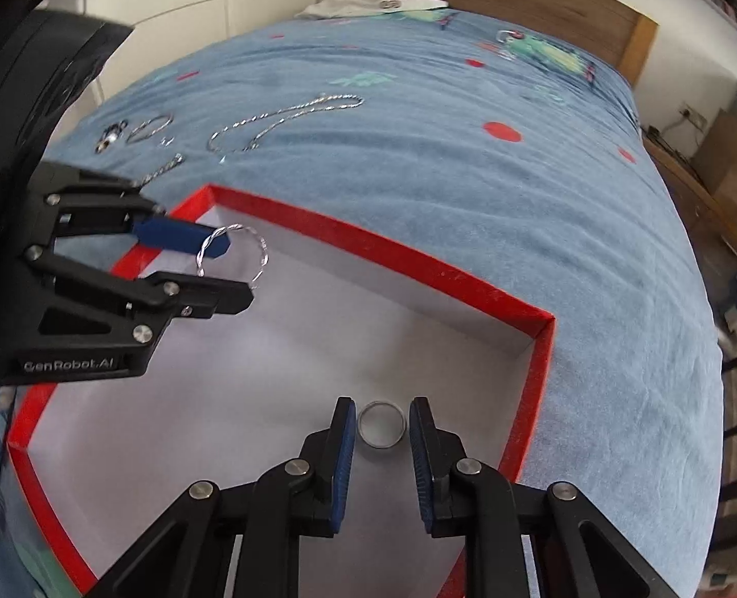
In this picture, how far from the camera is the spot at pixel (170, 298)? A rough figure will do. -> Approximately 4 inches
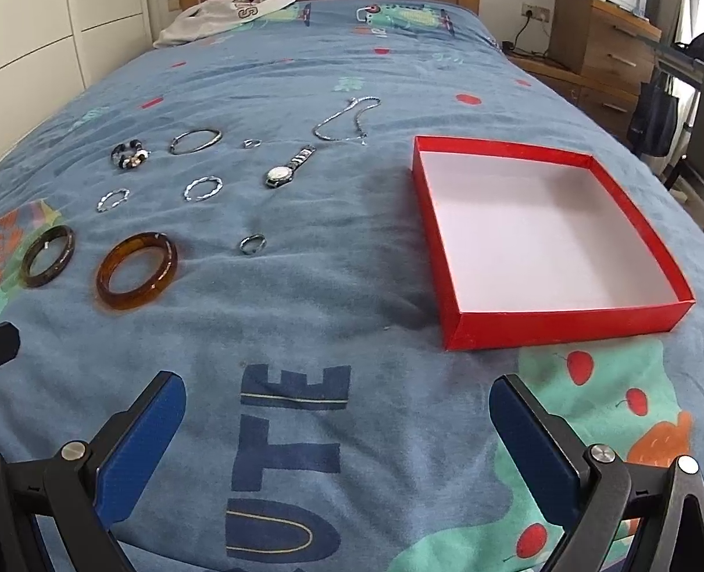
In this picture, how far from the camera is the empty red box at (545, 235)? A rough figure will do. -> Approximately 11 inches
